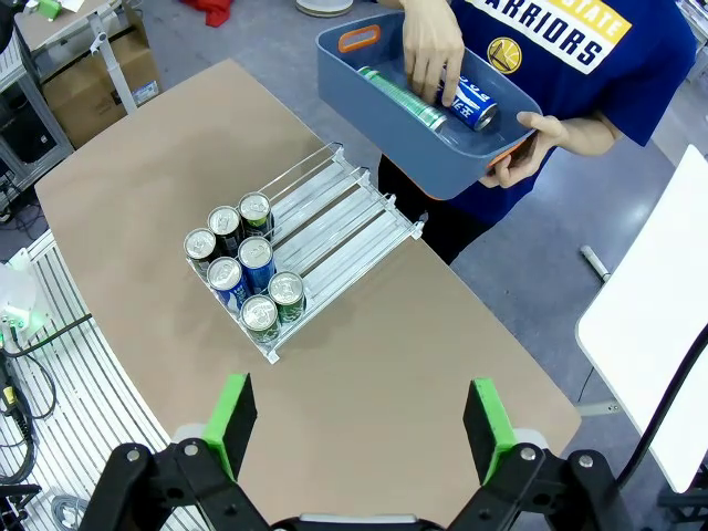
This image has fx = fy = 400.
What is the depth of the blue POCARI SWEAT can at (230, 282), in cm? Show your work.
Actual size ≈ 4.6 cm
Edge pixels: (217, 293), (242, 274)
Size in pixels = √((242 - 217)² + (293 - 274)²) = 31 px
Depth = focal length × actual size / size in pixels = 400 × 4.6 / 31 = 59.4 cm
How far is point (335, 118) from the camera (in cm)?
195.2
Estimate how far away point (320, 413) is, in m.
0.639
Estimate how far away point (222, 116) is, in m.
0.824
